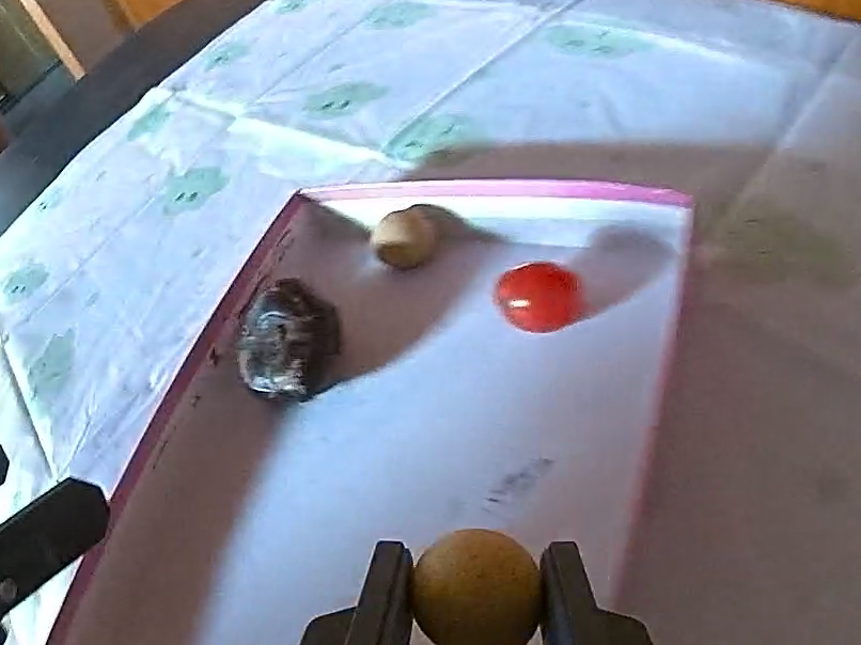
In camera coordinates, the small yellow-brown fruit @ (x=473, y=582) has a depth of 4.3 in.
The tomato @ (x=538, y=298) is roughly 1.3 in across.
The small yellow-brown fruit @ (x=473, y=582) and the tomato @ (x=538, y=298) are 5.6 in apart.
